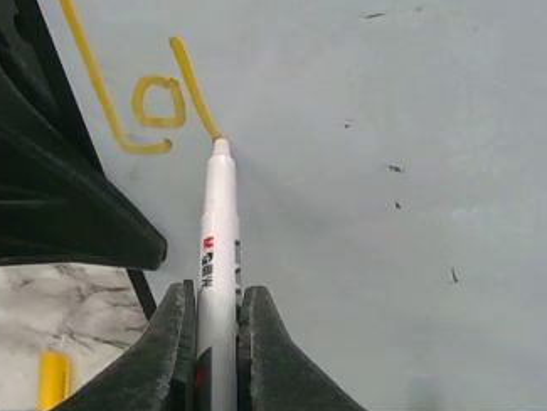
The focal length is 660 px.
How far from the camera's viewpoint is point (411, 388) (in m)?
0.256

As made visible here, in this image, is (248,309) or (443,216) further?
(443,216)

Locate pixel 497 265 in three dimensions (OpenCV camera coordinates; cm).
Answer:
(7.0, 1.9, 20.7)

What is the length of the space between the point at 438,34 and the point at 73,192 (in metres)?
0.108

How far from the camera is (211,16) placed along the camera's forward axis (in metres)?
0.159

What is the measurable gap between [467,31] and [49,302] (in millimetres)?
260

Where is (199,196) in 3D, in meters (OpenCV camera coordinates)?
(-0.022, -0.003, 0.197)

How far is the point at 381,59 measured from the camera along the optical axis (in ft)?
0.531

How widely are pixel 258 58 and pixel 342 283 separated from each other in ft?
0.285

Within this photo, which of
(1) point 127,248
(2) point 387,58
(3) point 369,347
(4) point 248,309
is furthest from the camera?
(3) point 369,347

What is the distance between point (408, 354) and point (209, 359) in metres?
0.141

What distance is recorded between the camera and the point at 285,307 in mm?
229

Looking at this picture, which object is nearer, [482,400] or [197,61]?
[197,61]

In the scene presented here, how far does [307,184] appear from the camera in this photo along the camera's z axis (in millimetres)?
191

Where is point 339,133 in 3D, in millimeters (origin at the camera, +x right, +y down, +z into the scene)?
(17, -19, 178)

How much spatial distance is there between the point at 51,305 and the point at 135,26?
216mm

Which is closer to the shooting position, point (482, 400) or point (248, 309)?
point (248, 309)

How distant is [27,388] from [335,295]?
18.1 centimetres

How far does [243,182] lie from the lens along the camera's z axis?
0.192 m

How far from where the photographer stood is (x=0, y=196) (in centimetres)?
18.6

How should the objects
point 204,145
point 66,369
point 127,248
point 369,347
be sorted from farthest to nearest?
point 66,369 > point 369,347 > point 127,248 > point 204,145

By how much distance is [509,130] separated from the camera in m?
0.173

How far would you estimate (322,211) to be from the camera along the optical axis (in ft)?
0.647
